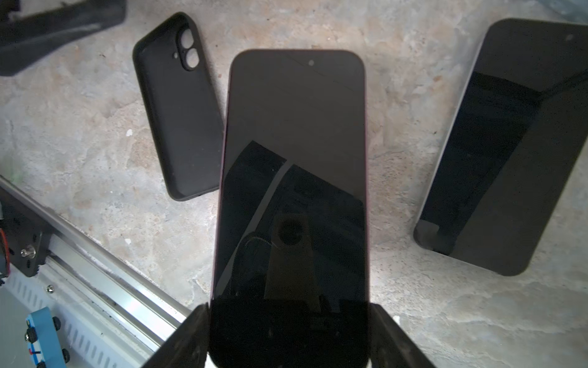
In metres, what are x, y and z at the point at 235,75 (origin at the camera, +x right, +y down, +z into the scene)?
(-0.032, -0.053, 0.112)

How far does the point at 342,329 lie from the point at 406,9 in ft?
0.66

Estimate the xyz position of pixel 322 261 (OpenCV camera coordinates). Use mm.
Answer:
(12, 32, 91)

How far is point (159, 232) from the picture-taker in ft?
0.69

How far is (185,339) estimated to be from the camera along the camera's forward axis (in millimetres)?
67

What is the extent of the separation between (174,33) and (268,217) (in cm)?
21.1

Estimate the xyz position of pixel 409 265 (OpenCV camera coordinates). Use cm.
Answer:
(8.9, 6.0, 16.4)

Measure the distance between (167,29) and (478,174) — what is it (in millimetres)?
285

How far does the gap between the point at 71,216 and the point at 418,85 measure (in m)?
0.38

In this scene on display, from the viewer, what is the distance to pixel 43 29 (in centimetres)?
8.7

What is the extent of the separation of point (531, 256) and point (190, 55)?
305mm

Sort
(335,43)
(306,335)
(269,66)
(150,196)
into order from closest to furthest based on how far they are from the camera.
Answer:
1. (306,335)
2. (269,66)
3. (335,43)
4. (150,196)

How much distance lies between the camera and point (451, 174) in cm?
15.1

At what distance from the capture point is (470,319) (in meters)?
0.16

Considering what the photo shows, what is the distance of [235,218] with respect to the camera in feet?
0.31

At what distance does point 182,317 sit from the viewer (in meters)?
0.20

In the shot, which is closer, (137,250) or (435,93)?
(435,93)

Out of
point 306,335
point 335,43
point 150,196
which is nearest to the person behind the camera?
point 306,335

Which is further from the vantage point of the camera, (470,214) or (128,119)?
(128,119)

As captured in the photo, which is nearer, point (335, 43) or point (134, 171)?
point (335, 43)

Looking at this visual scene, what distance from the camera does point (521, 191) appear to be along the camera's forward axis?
5.63 inches

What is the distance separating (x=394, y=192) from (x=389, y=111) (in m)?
0.06

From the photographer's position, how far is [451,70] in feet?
0.52
